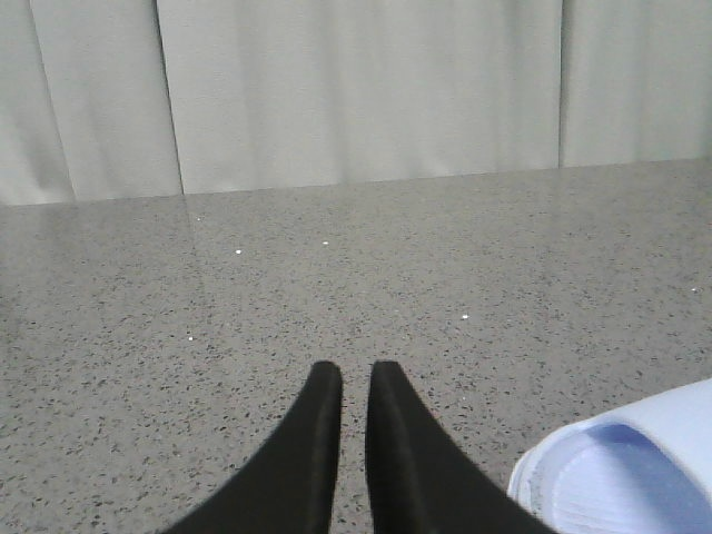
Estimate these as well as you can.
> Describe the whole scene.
A speckled grey-brown surface stretches back to a pale, pleated curtain. Two dark gripper fingers reach in from the bottom edge, and a smooth pale bluish-white object with an opening, resembling a slipper, is partly in view at the lower right. The rest of the surface is mostly bare.
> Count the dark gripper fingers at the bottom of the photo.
two
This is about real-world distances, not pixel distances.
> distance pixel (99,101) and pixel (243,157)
15.2 cm
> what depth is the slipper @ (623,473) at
19.2 cm
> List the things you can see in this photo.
speckled surface, pale curtain, dark gripper fingers, pale blue slipper-like object
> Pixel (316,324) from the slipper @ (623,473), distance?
19.0 cm
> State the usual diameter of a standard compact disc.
12 centimetres
